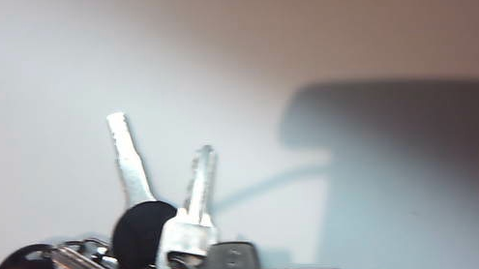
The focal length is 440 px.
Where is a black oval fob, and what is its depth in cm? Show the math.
Location: (135, 235)
Opposite edges: (116, 225), (158, 243)
Apparent span = sqrt((158 - 116)^2 + (243 - 225)^2) = 46 px
Physical span ≈ 1.7 cm
Distance from the camera = focal length * physical span / apparent span = 440 * 1.7 / 46 = 16.3 cm
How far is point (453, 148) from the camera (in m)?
0.165
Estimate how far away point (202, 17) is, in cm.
19.2
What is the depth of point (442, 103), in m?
0.170
